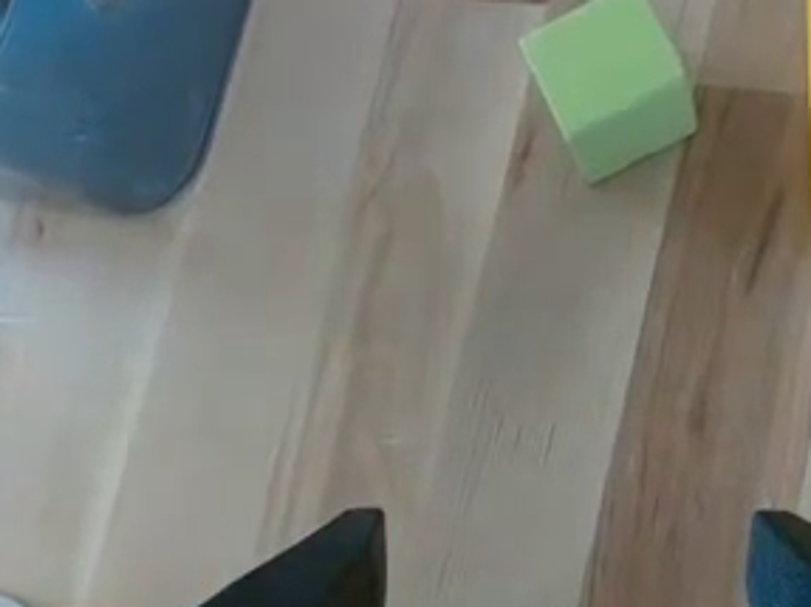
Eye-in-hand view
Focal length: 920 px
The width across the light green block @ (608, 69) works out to 3.0 centimeters.
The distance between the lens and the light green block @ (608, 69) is 20.8 centimeters.
